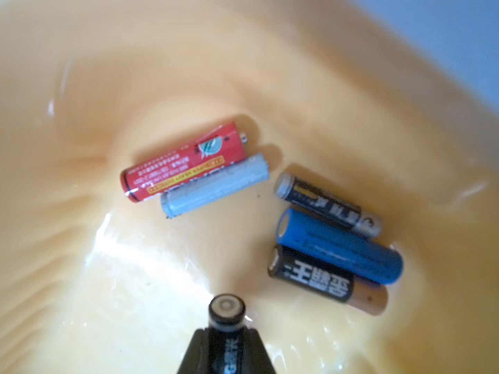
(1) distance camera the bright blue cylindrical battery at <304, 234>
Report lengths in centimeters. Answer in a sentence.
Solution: The estimated depth of the bright blue cylindrical battery at <304, 234> from the camera is 8.8 cm.
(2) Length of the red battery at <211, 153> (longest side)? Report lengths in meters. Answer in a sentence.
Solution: End to end, the red battery at <211, 153> spans about 0.048 m.
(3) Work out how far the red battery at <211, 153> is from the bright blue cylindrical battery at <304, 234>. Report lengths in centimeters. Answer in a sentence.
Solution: The bright blue cylindrical battery at <304, 234> lies at a distance from the red battery at <211, 153> of about 4.4 cm.
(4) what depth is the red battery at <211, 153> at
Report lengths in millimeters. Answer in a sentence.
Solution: Along the camera's viewing axis, the red battery at <211, 153> is 83 mm out.
